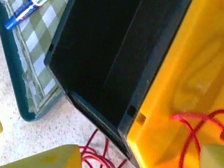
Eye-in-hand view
fingertip approach offset of the marker pen at (32, 5) = 319 millimeters
L/R of the marker pen at (32, 5) w.r.t. gripper = left
